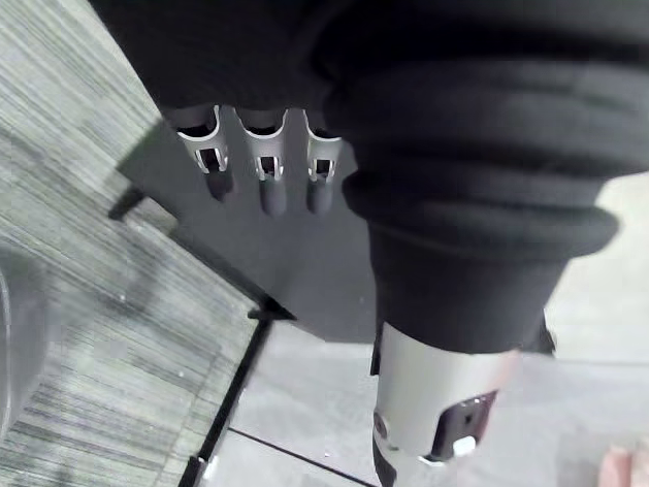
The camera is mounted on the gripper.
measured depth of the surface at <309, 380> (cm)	64.4
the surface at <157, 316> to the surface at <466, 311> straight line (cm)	74.2
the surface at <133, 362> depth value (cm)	63.6
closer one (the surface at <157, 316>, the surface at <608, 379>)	surface at <608, 379>
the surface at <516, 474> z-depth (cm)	35.7
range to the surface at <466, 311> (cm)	6.1
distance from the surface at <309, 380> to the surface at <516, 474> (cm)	39.0
